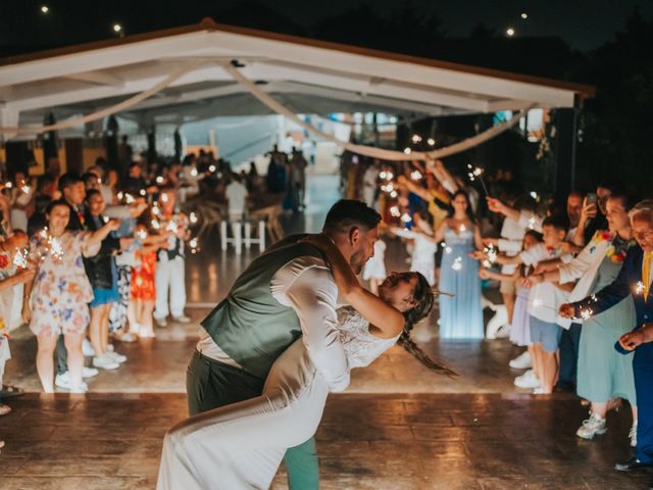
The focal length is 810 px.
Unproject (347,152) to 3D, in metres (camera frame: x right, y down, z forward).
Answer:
(0.56, -2.47, 21.73)

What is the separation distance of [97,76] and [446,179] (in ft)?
15.7

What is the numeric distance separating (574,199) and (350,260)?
4.35m

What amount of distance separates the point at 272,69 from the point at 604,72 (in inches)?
247

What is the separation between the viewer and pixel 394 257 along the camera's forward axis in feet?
45.4

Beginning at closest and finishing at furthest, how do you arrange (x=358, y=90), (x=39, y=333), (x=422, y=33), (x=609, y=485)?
(x=609, y=485), (x=39, y=333), (x=358, y=90), (x=422, y=33)

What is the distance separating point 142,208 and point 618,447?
15.9 feet

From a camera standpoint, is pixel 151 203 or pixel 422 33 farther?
pixel 422 33

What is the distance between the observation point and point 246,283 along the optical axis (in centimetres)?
329

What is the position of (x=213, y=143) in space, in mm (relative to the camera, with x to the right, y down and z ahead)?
(-3540, -3188, 25547)

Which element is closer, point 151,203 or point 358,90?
point 151,203

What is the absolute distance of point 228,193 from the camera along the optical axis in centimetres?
1458

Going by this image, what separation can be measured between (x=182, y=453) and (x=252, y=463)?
309 millimetres

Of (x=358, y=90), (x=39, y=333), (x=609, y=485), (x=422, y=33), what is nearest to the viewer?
(x=609, y=485)

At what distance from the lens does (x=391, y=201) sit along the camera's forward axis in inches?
572

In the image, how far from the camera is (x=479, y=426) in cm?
556

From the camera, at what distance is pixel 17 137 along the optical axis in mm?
10875

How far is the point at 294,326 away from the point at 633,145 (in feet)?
33.5

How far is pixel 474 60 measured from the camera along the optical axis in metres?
10.7

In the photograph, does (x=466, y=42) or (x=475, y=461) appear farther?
(x=466, y=42)

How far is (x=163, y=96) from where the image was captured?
52.6 feet

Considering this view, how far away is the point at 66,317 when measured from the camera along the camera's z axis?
20.8ft

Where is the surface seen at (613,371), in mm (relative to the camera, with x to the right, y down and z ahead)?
(1913, 839, 5418)
